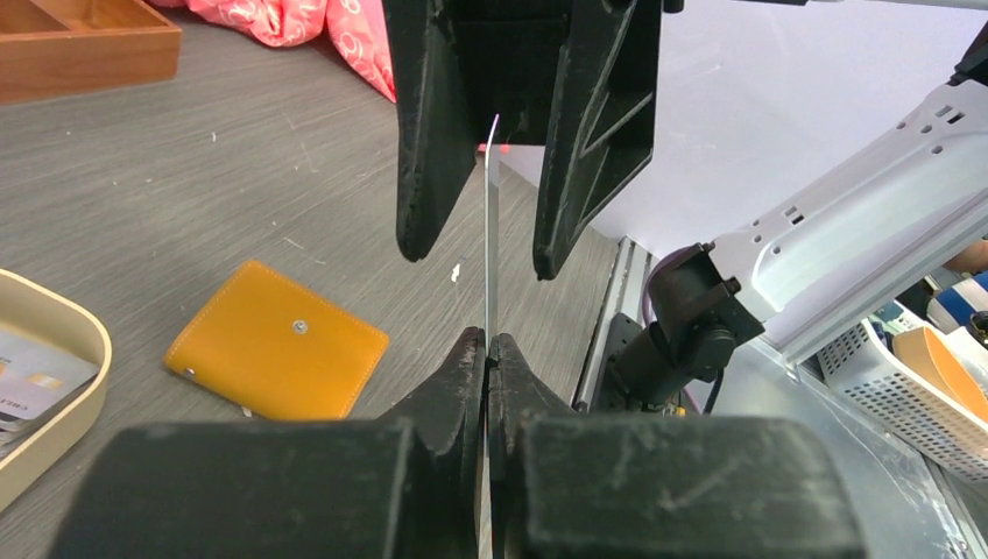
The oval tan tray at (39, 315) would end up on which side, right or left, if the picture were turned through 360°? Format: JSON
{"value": "left"}

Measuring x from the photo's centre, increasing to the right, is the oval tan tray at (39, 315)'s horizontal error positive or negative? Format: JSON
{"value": "negative"}

